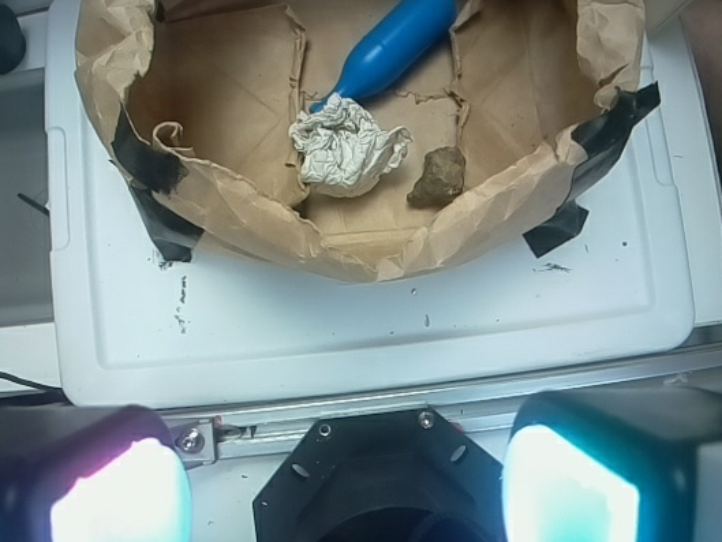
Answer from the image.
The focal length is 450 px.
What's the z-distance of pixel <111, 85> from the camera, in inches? roughly 6.6 inches
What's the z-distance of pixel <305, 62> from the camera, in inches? roughly 11.8 inches
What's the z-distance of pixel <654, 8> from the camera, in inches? roughly 10.9 inches
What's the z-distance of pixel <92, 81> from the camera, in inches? roughly 6.8 inches
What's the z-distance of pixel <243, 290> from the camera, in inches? roughly 11.3 inches
